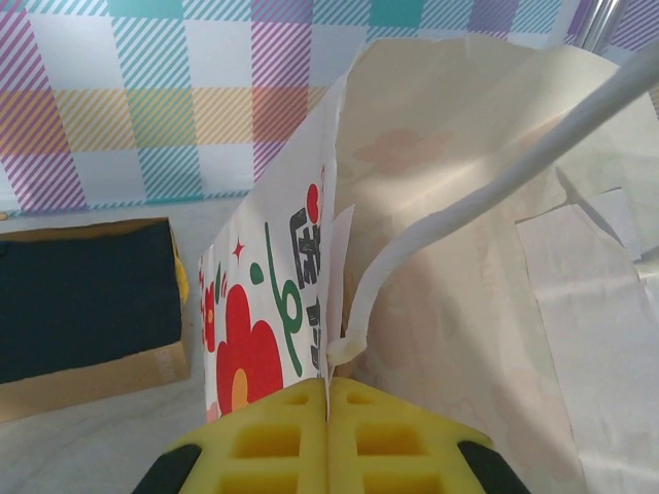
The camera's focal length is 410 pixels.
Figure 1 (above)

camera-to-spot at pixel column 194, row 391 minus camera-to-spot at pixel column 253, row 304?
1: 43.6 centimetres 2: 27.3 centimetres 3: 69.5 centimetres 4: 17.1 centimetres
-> 2
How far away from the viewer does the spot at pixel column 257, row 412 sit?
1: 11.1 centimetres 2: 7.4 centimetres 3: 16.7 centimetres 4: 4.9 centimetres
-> 2
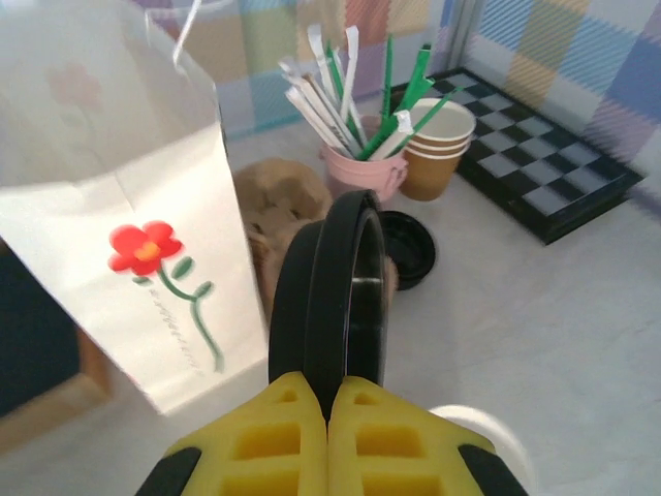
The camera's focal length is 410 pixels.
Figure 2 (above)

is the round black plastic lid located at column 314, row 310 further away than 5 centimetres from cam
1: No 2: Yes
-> 2
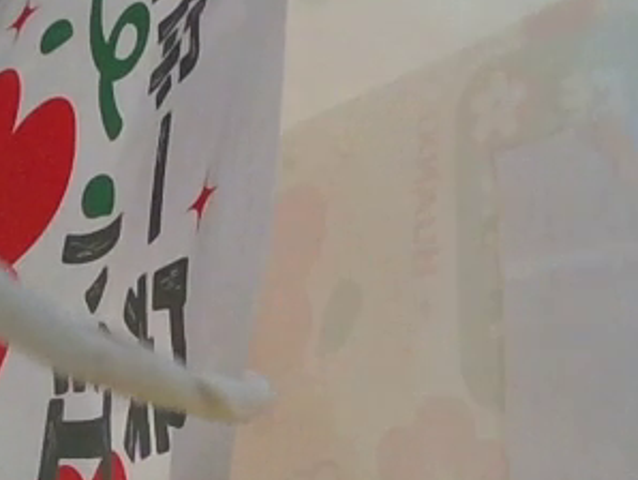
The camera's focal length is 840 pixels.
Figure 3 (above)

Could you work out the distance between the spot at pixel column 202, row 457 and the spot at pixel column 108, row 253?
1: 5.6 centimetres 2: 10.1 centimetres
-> 1
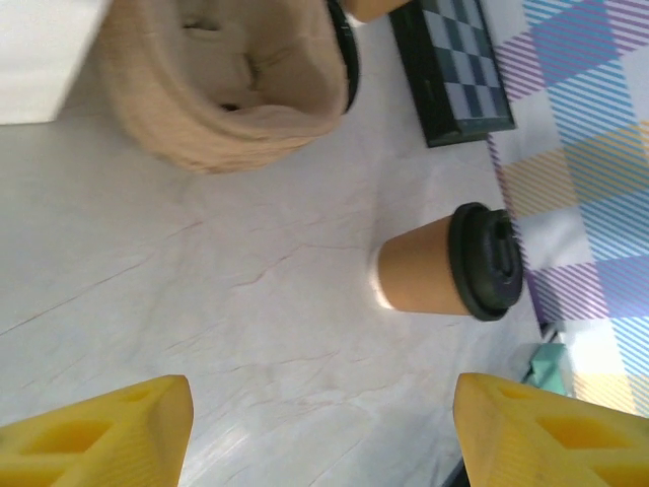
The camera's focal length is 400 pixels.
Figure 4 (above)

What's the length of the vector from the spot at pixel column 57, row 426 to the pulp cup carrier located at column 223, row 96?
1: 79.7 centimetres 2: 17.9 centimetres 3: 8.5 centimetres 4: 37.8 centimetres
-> 2
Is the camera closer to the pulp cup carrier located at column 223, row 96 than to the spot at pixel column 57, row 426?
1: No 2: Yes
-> 1
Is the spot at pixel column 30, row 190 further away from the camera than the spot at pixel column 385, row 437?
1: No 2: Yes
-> 1
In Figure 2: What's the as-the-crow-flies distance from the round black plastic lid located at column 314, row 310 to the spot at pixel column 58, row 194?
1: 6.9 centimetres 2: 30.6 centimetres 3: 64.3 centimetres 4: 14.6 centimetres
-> 4
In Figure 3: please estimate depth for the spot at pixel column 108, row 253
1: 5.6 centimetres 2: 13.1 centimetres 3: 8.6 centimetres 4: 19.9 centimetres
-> 2
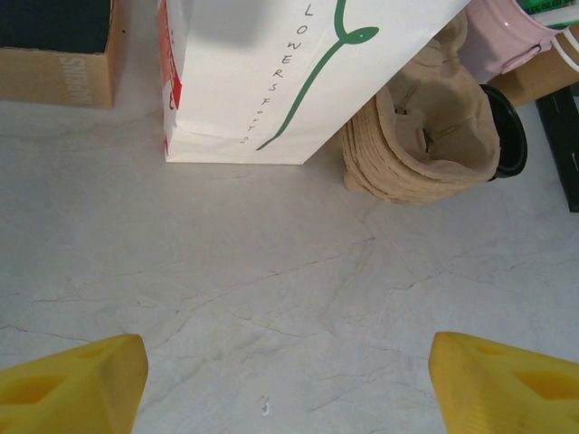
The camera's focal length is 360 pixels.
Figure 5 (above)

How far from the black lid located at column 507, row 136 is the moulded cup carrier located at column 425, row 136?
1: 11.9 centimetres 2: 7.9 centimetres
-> 1
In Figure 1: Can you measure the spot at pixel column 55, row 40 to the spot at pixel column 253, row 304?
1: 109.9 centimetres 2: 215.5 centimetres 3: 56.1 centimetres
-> 3
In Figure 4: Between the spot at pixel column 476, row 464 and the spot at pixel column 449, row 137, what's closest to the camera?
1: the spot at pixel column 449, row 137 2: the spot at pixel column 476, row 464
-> 2
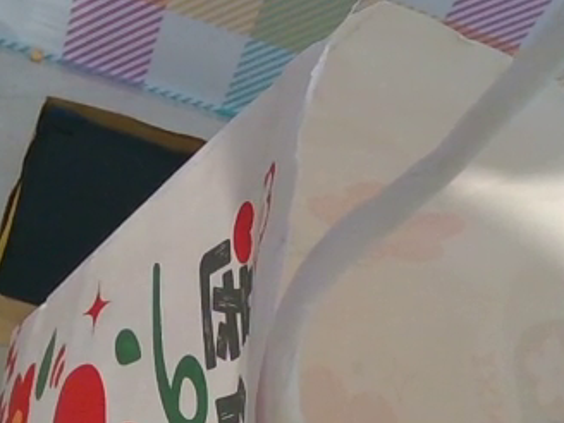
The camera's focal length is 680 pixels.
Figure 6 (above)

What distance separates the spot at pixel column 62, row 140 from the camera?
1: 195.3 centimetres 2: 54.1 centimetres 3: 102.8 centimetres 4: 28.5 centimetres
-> 2
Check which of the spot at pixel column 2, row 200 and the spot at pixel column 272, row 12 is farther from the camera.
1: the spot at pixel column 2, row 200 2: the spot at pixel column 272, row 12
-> 2
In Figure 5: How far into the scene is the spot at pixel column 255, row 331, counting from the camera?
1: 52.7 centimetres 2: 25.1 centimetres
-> 2
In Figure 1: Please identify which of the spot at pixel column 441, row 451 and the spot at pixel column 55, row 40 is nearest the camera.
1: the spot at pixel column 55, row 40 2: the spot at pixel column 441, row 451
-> 2
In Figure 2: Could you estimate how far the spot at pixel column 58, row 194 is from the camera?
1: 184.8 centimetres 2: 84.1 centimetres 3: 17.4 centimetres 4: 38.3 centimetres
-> 3
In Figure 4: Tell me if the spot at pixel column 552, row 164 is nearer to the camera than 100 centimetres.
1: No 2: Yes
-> 2
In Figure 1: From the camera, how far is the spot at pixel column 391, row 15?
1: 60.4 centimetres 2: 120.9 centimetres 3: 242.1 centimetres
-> 1
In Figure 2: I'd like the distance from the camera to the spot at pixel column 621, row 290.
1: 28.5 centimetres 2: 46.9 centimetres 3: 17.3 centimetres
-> 2
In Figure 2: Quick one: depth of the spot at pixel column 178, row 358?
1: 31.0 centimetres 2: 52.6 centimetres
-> 1
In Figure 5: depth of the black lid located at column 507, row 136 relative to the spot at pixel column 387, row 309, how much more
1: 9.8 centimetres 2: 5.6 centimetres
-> 2
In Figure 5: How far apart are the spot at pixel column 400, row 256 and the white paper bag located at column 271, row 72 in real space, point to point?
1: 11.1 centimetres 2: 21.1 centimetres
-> 2
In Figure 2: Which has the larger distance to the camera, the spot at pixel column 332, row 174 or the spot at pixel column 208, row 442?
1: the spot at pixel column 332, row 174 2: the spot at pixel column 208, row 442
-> 1
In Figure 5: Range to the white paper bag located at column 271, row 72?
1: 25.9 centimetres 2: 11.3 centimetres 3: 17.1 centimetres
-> 3
